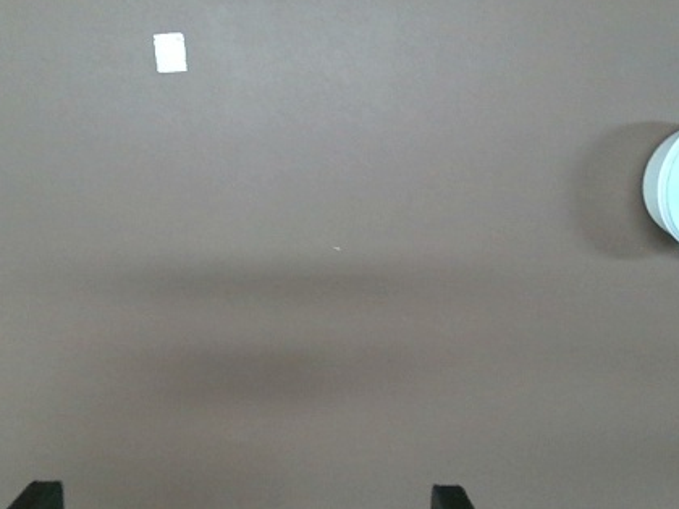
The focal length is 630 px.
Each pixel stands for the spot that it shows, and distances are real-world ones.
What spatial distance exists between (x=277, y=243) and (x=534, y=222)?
229mm

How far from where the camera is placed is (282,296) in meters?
0.565

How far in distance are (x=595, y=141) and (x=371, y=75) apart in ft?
0.669

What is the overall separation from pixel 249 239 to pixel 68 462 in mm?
280

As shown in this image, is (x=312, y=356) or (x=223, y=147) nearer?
(x=223, y=147)

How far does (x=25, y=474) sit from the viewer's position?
0.577 meters

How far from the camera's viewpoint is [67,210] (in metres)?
0.536

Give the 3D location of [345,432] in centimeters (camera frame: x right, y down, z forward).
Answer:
(0.4, 16.8, 59.3)

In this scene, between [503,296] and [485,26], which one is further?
[503,296]

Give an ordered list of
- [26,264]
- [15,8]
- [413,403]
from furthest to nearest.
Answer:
[413,403]
[26,264]
[15,8]

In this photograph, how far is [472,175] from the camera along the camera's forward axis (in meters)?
0.559

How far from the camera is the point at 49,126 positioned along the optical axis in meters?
0.521

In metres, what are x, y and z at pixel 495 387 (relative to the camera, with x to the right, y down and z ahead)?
(0.144, 0.124, 0.597)

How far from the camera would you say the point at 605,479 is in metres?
0.623

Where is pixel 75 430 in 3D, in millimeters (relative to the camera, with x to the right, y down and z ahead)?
(-251, 167, 573)

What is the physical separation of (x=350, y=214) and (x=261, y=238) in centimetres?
8.1

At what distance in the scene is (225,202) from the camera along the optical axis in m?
0.545

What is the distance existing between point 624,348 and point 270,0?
17.52 inches

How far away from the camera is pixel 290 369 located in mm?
578

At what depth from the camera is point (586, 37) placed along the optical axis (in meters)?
0.544

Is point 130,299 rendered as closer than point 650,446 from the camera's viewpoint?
Yes

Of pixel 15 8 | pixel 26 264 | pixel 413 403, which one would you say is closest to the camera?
pixel 15 8

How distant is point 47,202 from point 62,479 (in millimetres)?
267
